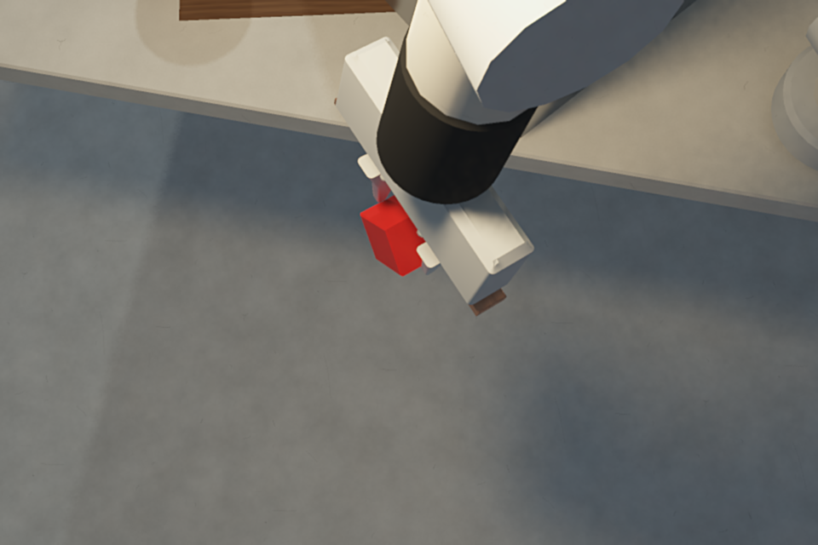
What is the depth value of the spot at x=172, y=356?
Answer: 4.7 feet.
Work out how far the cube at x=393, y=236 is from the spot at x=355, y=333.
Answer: 2.9 feet.
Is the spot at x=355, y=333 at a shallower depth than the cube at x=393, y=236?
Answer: No.
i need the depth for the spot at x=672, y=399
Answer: 4.6 feet.
